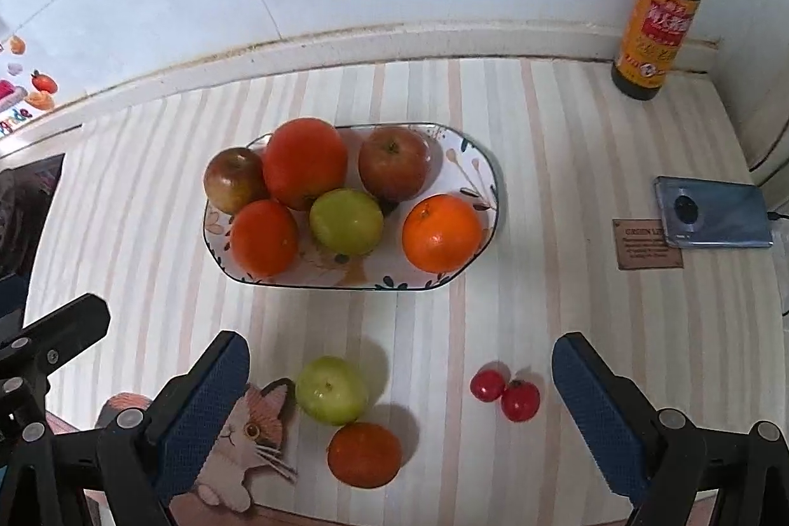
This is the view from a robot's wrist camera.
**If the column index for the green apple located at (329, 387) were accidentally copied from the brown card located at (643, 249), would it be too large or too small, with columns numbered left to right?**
Too large

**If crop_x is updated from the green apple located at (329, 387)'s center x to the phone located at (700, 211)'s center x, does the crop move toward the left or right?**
Right

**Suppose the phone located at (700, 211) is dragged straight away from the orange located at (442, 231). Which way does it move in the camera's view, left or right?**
Right

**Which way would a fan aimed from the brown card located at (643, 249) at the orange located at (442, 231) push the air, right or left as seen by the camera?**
Left

